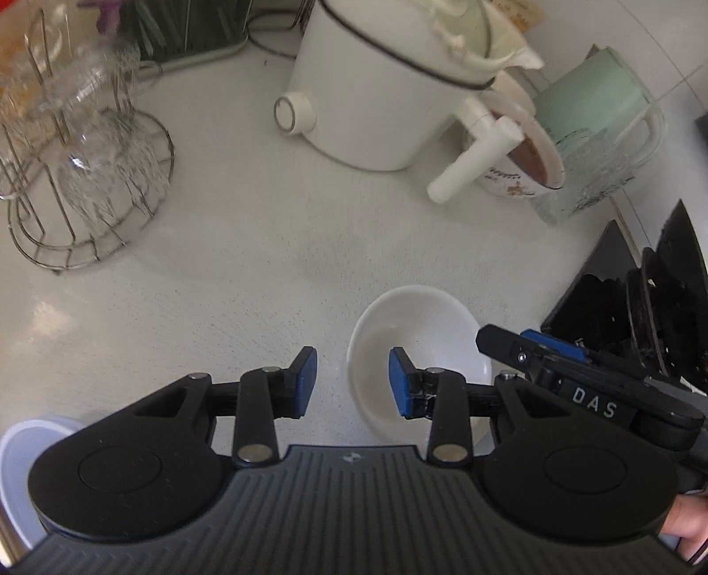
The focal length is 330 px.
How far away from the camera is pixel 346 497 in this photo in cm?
4.8

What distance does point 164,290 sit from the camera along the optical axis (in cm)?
20.7

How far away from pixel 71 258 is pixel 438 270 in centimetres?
31.7

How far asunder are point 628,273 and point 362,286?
485 millimetres

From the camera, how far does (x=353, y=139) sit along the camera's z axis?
0.877ft

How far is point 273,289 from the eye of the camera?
239mm

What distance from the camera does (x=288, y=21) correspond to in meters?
0.357

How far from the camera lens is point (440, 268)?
1.005ft

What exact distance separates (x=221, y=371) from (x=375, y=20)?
254mm

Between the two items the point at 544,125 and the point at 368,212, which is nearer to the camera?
the point at 368,212

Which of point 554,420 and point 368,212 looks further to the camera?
point 368,212

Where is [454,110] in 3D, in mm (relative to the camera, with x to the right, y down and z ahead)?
(80, -133, 232)

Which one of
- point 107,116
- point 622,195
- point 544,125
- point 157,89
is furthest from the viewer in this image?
point 622,195

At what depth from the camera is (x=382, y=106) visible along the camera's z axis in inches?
8.93

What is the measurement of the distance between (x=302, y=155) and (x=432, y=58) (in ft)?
0.496

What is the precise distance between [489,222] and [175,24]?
40.8 cm

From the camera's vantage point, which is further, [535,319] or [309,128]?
[535,319]

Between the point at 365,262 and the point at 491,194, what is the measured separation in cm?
21.2

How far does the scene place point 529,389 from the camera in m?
0.086

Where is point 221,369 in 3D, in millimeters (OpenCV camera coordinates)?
(-89, 62, 206)

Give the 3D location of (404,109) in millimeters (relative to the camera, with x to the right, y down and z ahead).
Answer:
(39, -128, 227)

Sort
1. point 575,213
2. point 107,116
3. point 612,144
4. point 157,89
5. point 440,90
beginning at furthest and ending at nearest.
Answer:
point 575,213 > point 612,144 > point 157,89 > point 440,90 > point 107,116

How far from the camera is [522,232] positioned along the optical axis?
1.255ft
